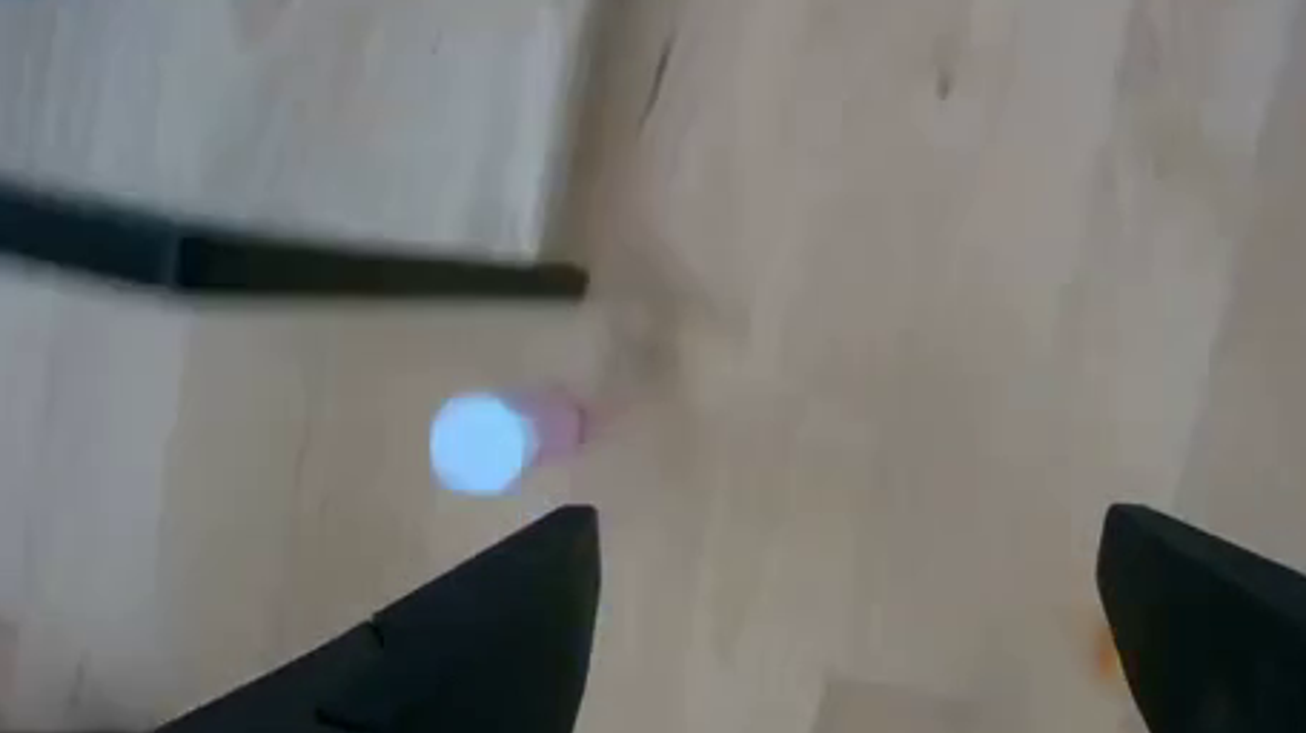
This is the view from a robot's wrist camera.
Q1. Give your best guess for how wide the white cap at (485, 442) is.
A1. 1.1 inches

